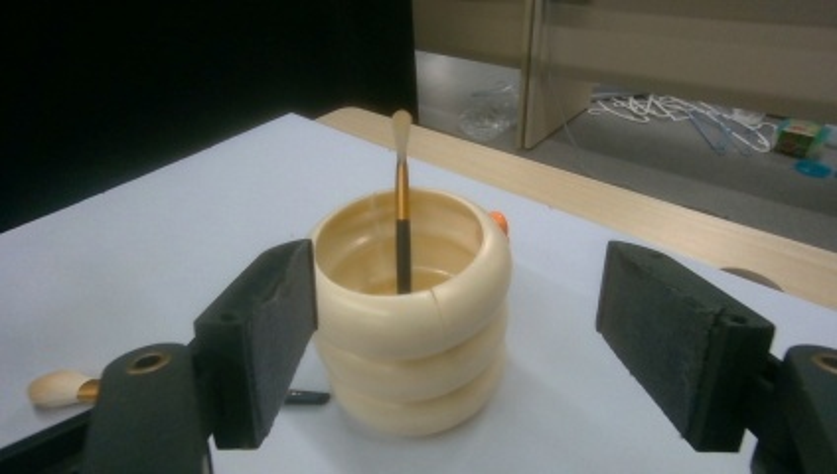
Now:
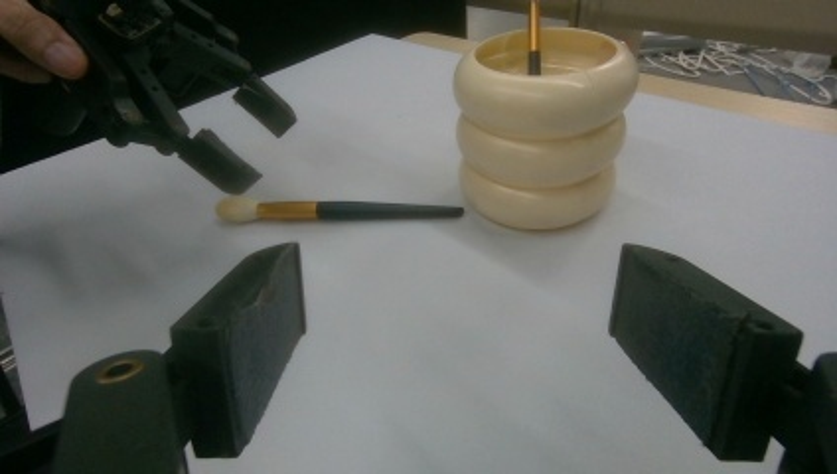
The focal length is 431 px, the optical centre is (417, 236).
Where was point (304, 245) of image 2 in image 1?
hidden
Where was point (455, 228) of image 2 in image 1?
[315, 422]
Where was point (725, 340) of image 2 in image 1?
on the gripper
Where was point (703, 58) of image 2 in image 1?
[652, 103]
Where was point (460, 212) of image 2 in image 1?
[326, 398]
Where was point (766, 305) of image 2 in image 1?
out of view
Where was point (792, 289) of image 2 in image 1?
out of view
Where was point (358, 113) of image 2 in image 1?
[248, 227]
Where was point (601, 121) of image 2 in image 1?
[462, 339]
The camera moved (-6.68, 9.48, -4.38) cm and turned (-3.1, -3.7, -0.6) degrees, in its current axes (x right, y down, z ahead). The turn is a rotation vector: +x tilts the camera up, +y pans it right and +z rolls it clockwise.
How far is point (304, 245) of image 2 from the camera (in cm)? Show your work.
Same point in image 1: hidden, so can't triangulate
Depth by eye ≈ 29.2 cm
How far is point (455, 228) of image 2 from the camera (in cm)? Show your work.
Same point in image 1: (315, 422)
Lens distortion: small
Corrected for the turn = (315, 422) rotated by (3.1, 3.7, 0.6) degrees = (344, 392)
Shift in y = 392 - 228 = 164 px
Pixels from centre = 392 - 236 = 156 px
Depth = (focal length · move down - pixels from centre · move ahead) / shift = (431 · 9.48 - 156 · (-4.38)) / 164 = (4085.88 - (-683.28)) / 164 = 4769.16 / 164 = 29.1 cm
